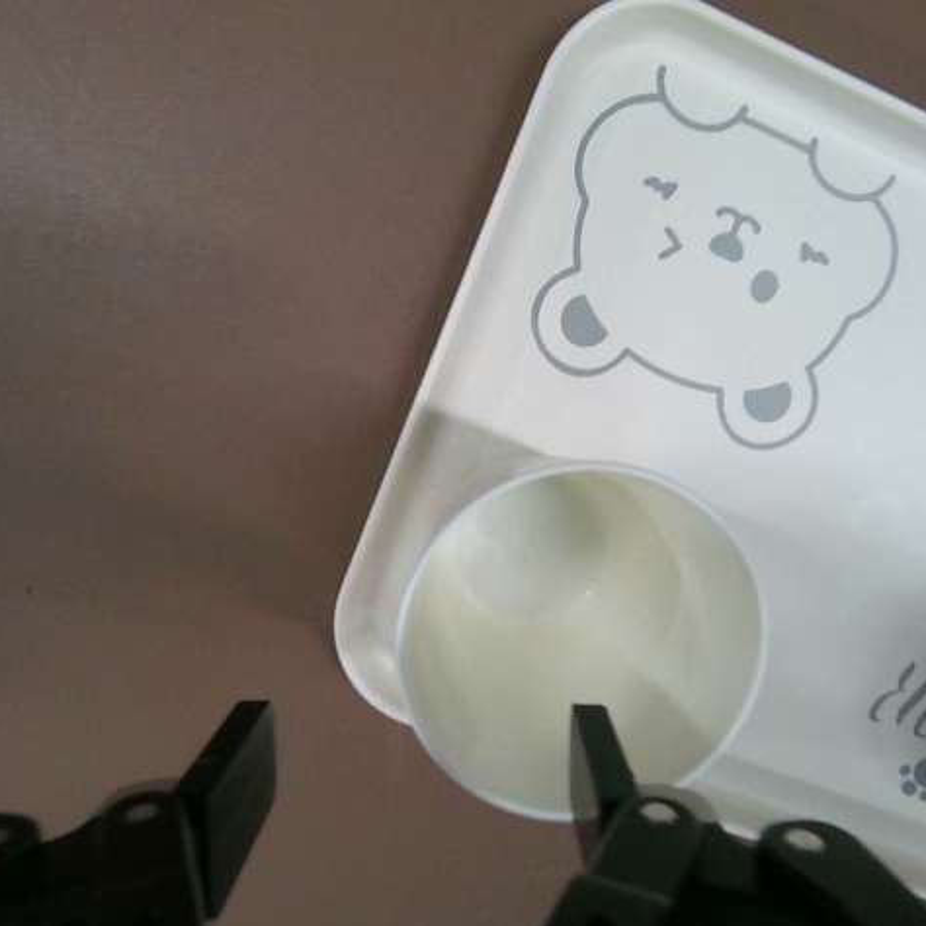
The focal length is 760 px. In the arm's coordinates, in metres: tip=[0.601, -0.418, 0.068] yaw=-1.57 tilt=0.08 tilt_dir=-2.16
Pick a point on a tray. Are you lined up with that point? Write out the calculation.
Tray: pixel (755, 282)
Where the gripper would land: (419, 756)
Gap right in the image ~ 0.104 m
Gap up in the image ~ 0.110 m
Image right, in the arm's axes = (cos(yaw), sin(yaw)) = (cos(-1.57), sin(-1.57)) = (0.001, -1.000)
Image up, in the arm's axes = (-sin(yaw), cos(yaw)) = (1.000, 0.001)
Move = gap right * image right + gap up * image up = 0.104 * (0.001, -1.000) + 0.110 * (1.000, 0.001) = (0.110, -0.104) m
New position = tip + move = (0.601, -0.418) + (0.110, -0.104) = (0.711, -0.522) m
Distance to move = sqrt(0.110**2 + (-0.104)**2) = 0.151 m
Lined up (within 0.02 m)? 0.151 >= 0.02, so no
